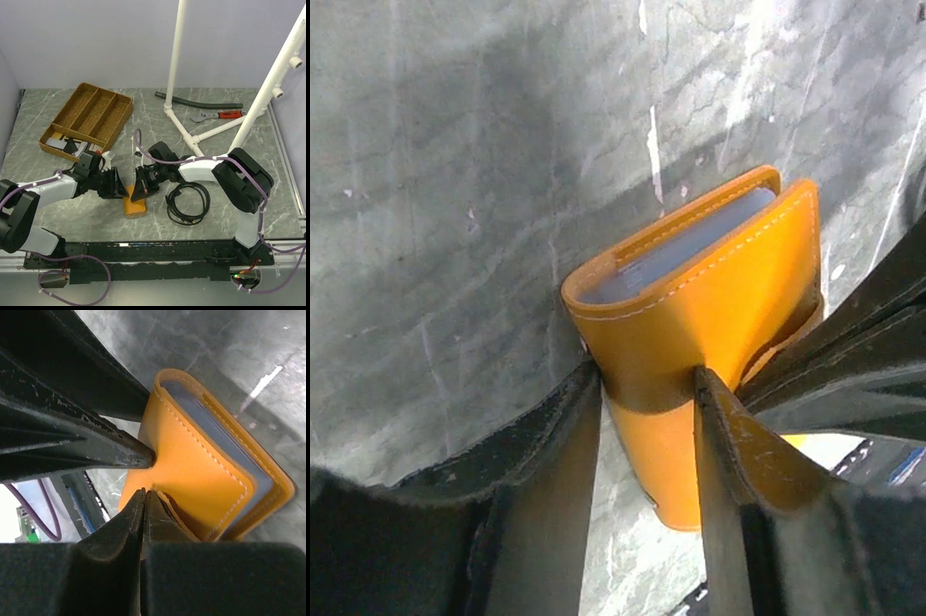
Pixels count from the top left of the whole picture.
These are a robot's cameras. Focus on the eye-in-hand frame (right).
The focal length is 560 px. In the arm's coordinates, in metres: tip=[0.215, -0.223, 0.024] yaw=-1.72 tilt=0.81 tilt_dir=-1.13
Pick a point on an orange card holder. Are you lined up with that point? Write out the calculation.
Orange card holder: at (707, 295)
Going straight down, the gripper lands at: (648, 376)
Error right in the picture ≈ 0.009 m
Error up in the picture ≈ 0.026 m
Picture right, in the arm's axes = (cos(yaw), sin(yaw)) = (cos(-1.72), sin(-1.72)) = (-0.149, -0.989)
Picture up, in the arm's axes = (-sin(yaw), cos(yaw)) = (0.989, -0.149)
Move = error right · picture right + error up · picture up = 0.009 · (-0.149, -0.989) + 0.026 · (0.989, -0.149) = (0.024, -0.013) m
Target = tip + move = (0.215, -0.223) + (0.024, -0.013) = (0.239, -0.236) m
Length of the move = √(0.024² + (-0.013)²) = 0.027 m
Lined up (within 0.02 m)? 0.027 ≥ 0.02, so no
